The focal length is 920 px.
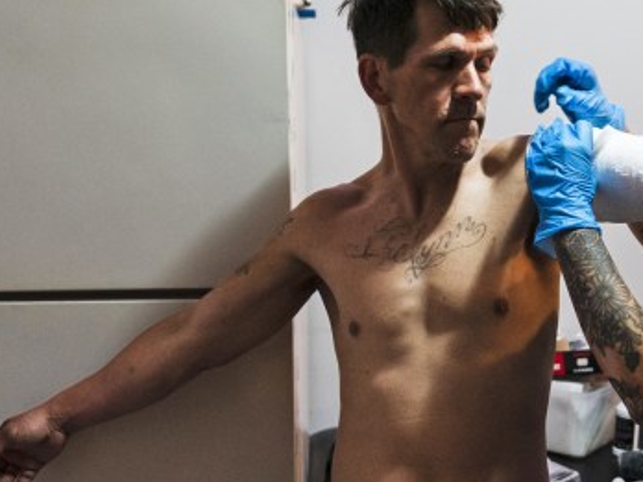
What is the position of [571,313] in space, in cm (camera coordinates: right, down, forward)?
(69, 20, 248)

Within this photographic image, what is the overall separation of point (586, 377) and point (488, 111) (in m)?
0.73

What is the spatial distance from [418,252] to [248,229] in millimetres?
294

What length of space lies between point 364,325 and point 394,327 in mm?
53

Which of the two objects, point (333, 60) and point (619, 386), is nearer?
point (619, 386)

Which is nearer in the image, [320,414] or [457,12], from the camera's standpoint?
[457,12]

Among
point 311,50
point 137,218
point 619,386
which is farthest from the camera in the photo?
point 311,50

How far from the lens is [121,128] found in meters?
1.57

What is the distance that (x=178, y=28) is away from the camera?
5.00 ft

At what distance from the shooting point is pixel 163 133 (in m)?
1.56

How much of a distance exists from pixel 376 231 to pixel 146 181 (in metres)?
0.39

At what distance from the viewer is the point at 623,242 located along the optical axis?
96.8 inches

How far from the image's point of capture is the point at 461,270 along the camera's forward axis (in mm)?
1480

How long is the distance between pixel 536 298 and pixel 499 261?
91mm

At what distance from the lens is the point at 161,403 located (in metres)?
1.64

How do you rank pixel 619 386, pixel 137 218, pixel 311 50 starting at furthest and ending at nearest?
1. pixel 311 50
2. pixel 137 218
3. pixel 619 386

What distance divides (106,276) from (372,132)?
1.00m

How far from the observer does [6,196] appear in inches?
62.7

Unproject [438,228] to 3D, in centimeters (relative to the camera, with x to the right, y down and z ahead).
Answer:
(20, -2, 152)

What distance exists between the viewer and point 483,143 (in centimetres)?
165

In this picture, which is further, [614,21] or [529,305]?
[614,21]

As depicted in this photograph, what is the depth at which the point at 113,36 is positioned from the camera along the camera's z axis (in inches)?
60.5

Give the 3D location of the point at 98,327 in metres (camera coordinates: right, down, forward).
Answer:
(-0.38, 0.15, 1.61)
